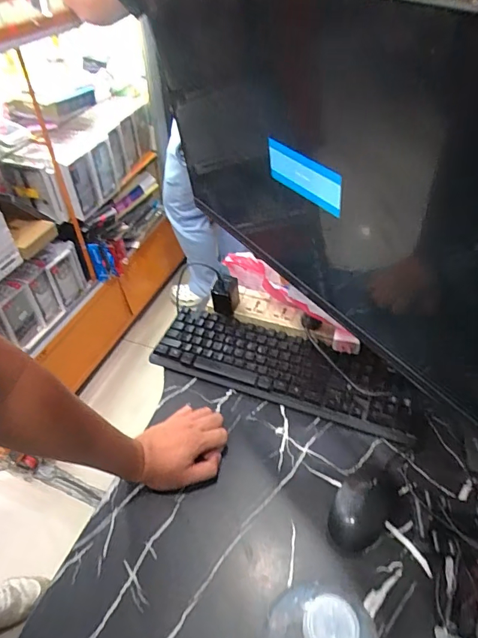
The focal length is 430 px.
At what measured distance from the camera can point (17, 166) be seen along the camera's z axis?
1.30m

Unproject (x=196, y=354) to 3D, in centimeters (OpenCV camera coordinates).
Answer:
(-6.9, 5.8, 70.2)

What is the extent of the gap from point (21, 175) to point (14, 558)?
44.05 inches

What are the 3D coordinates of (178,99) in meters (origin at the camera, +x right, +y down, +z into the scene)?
(-0.209, -0.762, 1.507)

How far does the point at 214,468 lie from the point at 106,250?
3.744 ft

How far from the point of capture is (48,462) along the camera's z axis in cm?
142.2

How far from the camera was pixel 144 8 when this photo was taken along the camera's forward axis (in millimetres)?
1356

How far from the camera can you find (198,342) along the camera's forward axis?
28.72 inches

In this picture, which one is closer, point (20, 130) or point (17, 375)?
point (17, 375)

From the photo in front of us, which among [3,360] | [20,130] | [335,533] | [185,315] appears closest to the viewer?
[3,360]

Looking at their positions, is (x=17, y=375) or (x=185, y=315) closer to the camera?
(x=17, y=375)

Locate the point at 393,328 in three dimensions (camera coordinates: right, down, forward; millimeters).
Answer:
(249, 16, 698)

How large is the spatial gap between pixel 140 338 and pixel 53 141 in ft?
2.88

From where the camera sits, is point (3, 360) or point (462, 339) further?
point (462, 339)

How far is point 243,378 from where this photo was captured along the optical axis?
2.214ft

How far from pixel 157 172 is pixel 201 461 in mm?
1479

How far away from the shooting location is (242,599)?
18.84 inches

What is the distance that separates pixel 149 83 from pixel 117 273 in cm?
71.1

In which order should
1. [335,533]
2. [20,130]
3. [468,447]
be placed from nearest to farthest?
[335,533] < [468,447] < [20,130]

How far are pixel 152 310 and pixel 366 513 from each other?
164.1 cm

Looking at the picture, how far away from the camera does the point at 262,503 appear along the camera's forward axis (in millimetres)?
555

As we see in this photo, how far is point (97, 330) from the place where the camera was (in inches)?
68.15

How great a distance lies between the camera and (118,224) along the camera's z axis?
1590mm
